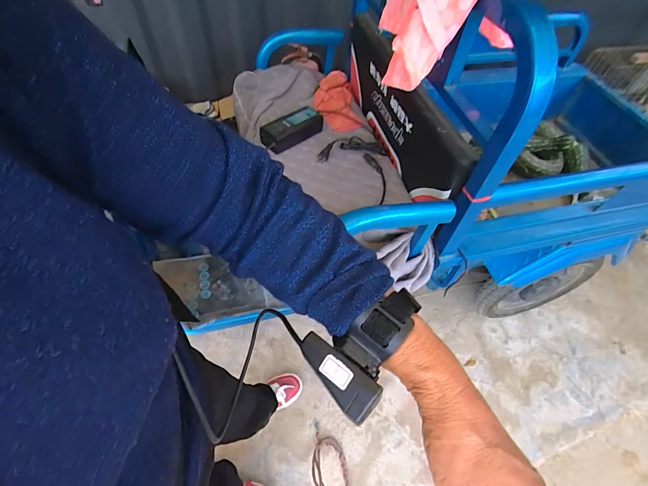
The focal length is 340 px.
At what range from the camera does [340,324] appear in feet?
0.819

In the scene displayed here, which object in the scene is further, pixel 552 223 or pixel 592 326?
pixel 592 326

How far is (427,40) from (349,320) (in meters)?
0.561

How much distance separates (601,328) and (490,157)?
1.157 m

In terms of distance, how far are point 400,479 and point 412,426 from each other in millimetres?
153

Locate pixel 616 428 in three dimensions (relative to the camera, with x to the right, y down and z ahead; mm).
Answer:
(964, 611, 1107)

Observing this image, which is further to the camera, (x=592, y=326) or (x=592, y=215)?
(x=592, y=326)

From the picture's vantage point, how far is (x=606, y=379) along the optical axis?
46.52 inches

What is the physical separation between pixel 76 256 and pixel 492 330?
142.3 cm

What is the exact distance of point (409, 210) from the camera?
0.652m

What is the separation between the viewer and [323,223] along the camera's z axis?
259 mm

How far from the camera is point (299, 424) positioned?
1.093 m

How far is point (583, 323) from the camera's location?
1311 millimetres

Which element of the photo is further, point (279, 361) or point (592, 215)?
point (279, 361)

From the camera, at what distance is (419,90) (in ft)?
2.304

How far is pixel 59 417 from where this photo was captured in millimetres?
149

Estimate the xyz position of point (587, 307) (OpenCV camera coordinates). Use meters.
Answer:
(1.062, 0.259, 1.351)

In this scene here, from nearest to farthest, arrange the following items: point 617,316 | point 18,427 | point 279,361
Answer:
1. point 18,427
2. point 279,361
3. point 617,316

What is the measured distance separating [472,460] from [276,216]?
202 mm

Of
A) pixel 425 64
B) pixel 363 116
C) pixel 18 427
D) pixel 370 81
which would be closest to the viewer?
pixel 18 427

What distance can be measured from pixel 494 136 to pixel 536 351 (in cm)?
101.1

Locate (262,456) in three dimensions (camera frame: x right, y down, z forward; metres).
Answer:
(-0.193, 0.667, 1.049)

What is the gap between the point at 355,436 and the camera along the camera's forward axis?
1052 mm
